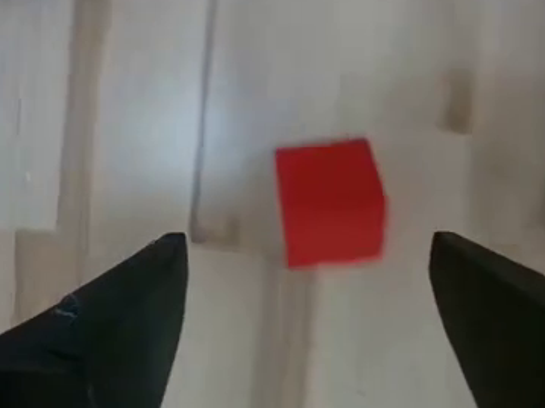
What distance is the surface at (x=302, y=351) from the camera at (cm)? 16
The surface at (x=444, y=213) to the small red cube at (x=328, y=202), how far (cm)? 4
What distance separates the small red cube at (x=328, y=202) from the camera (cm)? 15
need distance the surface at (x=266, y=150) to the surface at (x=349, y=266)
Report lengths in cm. 5
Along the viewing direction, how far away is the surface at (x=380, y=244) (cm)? 15
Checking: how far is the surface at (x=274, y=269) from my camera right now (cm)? 16
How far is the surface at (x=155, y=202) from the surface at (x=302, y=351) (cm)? 7
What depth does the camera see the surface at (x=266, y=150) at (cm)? 16
